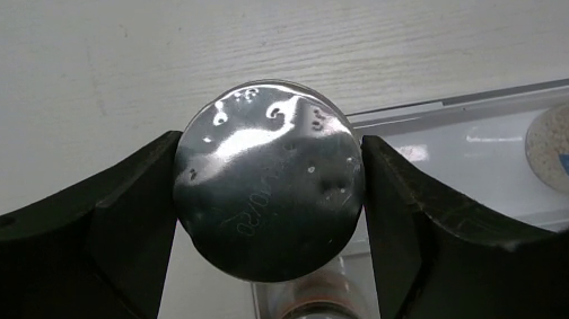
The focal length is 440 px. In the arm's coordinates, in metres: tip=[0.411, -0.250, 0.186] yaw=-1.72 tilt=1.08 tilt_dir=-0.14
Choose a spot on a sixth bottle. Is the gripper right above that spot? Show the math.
Sixth bottle: at (269, 192)
Going straight down, the gripper lands at: (272, 144)
Offset right in the picture ≈ 0.001 m
Offset up in the picture ≈ -0.015 m
Picture right, in the arm's axes = (cos(yaw), sin(yaw)) = (cos(-1.72), sin(-1.72)) = (-0.149, -0.989)
Picture up, in the arm's axes = (-sin(yaw), cos(yaw)) = (0.989, -0.149)
Move = offset right × picture right + offset up × picture up = 0.001 × (-0.149, -0.989) + (-0.015) × (0.989, -0.149) = (-0.015, 0.001) m
Target = tip + move = (0.411, -0.250) + (-0.015, 0.001) = (0.396, -0.249) m
Length of the move = √((-0.015)² + 0.001²) = 0.015 m
Lined up (within 0.02 m)? 0.015 < 0.02, so yes
